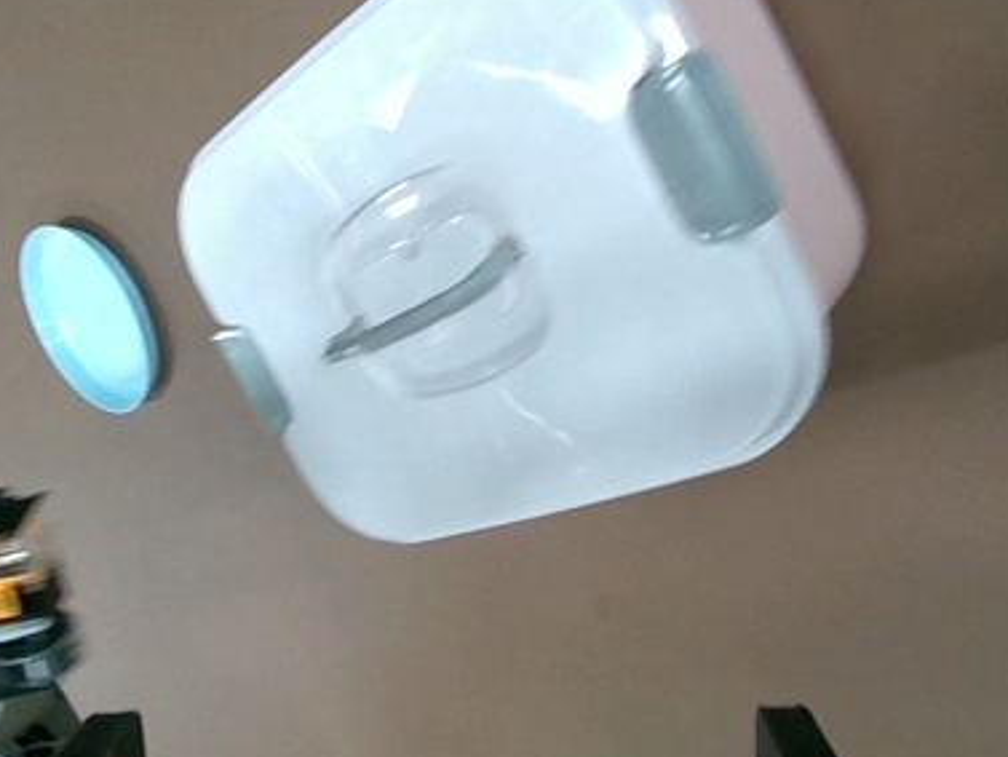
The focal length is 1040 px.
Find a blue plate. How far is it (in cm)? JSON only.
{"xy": [81, 295], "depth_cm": 95.1}
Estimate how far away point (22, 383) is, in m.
1.119
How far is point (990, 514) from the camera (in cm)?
52.3
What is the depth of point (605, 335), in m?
0.425
